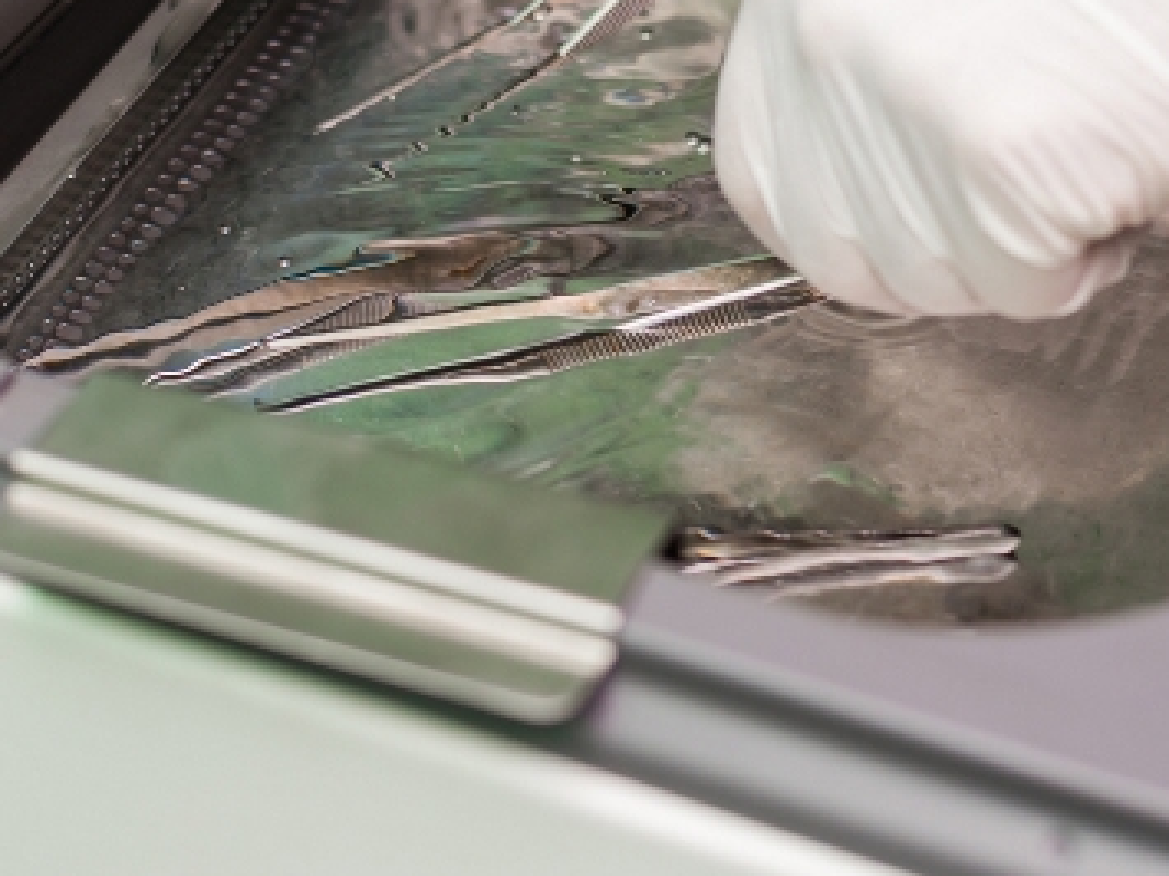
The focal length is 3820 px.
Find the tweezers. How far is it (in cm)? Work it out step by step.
Location: (465, 314)
Edge pixels: (149, 380), (782, 268)
Size in the image = √((782 − 149)² + (380 − 268)²) = 643 px
Actual size ≈ 13.4 cm
Distance from the camera = focal length × actual size / size in the image = 3820 × 13.4 / 643 = 79.6 cm
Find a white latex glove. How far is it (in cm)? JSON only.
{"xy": [1052, 51], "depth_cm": 68.4}
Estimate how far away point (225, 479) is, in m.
0.648
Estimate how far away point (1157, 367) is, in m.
0.798
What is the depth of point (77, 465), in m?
0.651
